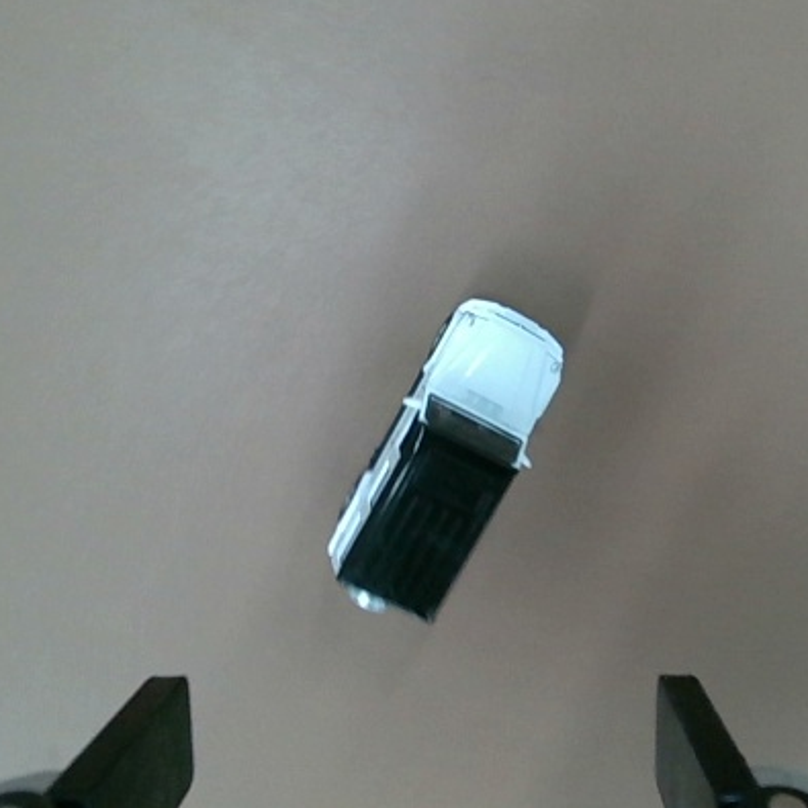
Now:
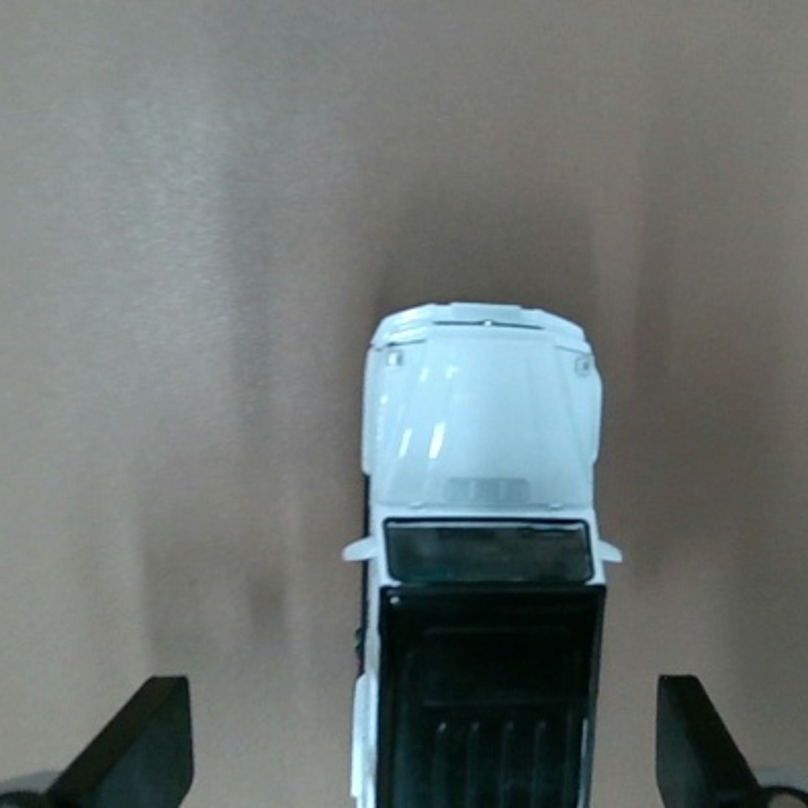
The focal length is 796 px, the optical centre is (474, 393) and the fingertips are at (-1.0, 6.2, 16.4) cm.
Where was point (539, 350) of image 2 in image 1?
[538, 350]
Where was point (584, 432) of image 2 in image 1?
[539, 399]
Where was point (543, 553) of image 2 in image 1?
[496, 444]
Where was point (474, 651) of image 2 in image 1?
[448, 469]
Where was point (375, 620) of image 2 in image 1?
[400, 435]
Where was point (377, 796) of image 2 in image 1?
[367, 513]
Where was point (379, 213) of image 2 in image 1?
[487, 247]
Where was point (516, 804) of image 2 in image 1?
[430, 552]
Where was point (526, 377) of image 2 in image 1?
[526, 360]
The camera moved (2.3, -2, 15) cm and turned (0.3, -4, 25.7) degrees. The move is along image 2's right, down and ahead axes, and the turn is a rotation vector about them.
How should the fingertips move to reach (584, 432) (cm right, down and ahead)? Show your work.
In image 1: (539, 399)
Lens distortion: small
With the camera's turn undone = (539, 399) rotated by (-0.3, 4, -25.7) degrees = (591, 362)
Disparity in y = 362 - 432 = -70 px
Pixels from centre = 362 - 393 = -31 px
Depth = (focal length · move down - pixels from centre · move ahead) / disparity = (796 · (-2) - (-31) · 15) / (-70) = (-1592 - (-465)) / (-70) = -1127 / (-70) = 16.1 cm
Right of the camera = (x - centre x) · depth / focal length = (584 - 474) · 16.1 / 796 = 2.2 cm
Down from the camera = (y - centre y) · depth / focal length = (432 - 393) · 16.1 / 796 = 0.8 cm
From the fingertips = (right, down, depth) - fingertips = (2.2, 0.8, 16.1) - (-1.0, 6.2, 16.4) = (3.2, -5.4, -0.3) cm
Would the fingertips close on that exact spot? no
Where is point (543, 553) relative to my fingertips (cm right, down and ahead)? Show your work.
In image 1: (496, 444)
Lens distortion: small
With the camera's turn undone = (496, 444) rotated by (-0.3, 4, -25.7) degrees = (571, 421)
Disparity in y = 421 - 553 = -132 px
Pixels from centre = 421 - 393 = 28 px
Depth = (focal length · move down - pixels from centre · move ahead) / disparity = (796 · (-2) - 28 · 15) / (-132) = (-1592 - 420) / (-132) = -2012 / (-132) = 15.2 cm
Right of the camera = (x - centre x) · depth / focal length = (543 - 474) · 15.2 / 796 = 1.3 cm
Down from the camera = (y - centre y) · depth / focal length = (553 - 393) · 15.2 / 796 = 3.1 cm
From the fingertips = (right, down, depth) - fingertips = (1.3, 3.1, 15.2) - (-1.0, 6.2, 16.4) = (2.3, -3.1, -1.2) cm
Would the fingertips close on that exact spot? no
